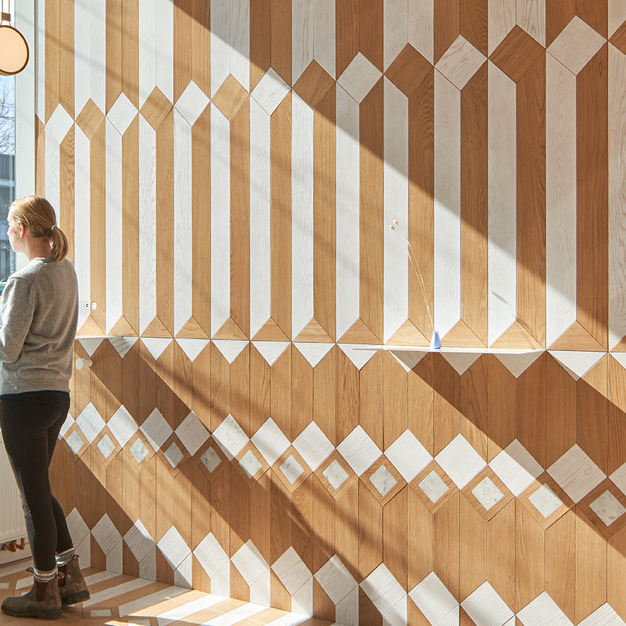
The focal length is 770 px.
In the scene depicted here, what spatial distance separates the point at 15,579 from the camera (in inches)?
143

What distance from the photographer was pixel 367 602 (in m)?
3.06

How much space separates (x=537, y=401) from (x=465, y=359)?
30 centimetres

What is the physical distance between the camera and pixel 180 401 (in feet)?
11.7

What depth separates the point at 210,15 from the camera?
3417 millimetres

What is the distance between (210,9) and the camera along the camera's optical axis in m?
3.41

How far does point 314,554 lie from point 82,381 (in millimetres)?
1504

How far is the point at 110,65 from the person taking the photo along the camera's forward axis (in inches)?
148

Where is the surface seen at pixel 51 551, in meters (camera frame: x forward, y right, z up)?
(3.13, -1.05, -0.96)

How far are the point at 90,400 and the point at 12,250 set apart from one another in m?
0.93

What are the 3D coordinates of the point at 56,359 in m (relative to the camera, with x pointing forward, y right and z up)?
(3.12, -1.04, -0.19)

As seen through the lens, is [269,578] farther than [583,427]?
Yes

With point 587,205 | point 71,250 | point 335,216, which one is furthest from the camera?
point 71,250

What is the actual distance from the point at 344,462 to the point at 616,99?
66.3 inches

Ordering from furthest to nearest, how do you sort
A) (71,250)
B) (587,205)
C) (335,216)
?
(71,250) > (335,216) > (587,205)

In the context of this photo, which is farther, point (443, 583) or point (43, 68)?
point (43, 68)

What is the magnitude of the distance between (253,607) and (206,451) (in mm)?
691

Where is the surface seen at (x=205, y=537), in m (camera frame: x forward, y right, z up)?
(3.48, -0.48, -1.00)

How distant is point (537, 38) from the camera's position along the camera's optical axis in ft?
8.77

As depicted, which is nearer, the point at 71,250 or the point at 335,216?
the point at 335,216

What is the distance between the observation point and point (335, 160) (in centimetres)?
312

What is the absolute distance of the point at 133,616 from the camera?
3.19m

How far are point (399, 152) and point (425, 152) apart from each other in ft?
0.36
